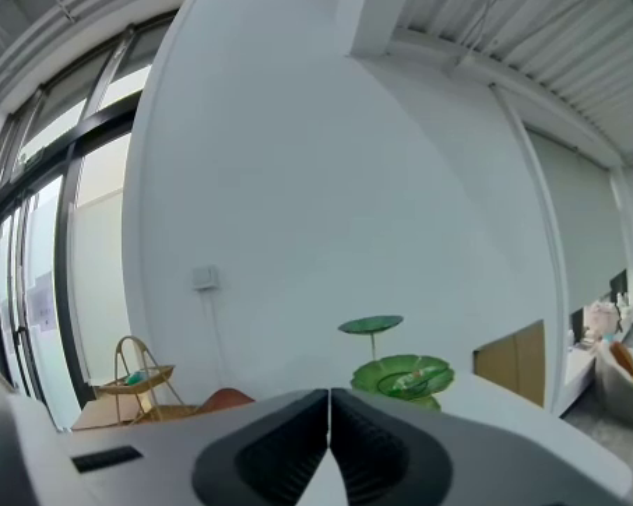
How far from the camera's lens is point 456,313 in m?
0.778

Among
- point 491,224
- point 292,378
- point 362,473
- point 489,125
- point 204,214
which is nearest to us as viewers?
point 362,473

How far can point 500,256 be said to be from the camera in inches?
33.35

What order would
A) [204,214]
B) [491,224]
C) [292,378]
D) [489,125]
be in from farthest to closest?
[489,125] > [491,224] > [204,214] > [292,378]

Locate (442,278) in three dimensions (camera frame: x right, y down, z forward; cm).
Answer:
(53.4, 9.9, 80.0)

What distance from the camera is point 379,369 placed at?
0.414 m

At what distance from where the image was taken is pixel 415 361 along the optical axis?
1.333 feet

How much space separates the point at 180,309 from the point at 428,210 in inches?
42.91

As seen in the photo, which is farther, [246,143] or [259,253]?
[246,143]

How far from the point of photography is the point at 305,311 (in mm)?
745

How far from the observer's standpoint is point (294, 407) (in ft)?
0.244

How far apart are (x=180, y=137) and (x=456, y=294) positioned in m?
1.415

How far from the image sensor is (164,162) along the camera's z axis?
816 mm

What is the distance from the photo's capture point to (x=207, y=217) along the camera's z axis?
2.573 ft

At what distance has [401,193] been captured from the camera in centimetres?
85.2

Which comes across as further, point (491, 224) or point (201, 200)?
point (491, 224)

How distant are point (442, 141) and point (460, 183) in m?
0.241

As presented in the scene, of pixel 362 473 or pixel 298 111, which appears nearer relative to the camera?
pixel 362 473

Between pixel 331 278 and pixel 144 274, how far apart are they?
0.756 meters

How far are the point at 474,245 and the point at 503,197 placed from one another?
1.341ft

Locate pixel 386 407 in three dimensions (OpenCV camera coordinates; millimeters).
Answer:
(29, 64, 71)

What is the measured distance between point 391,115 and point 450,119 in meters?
0.382

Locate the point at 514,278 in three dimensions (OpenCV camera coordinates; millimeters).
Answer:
(1037, 102, 834)
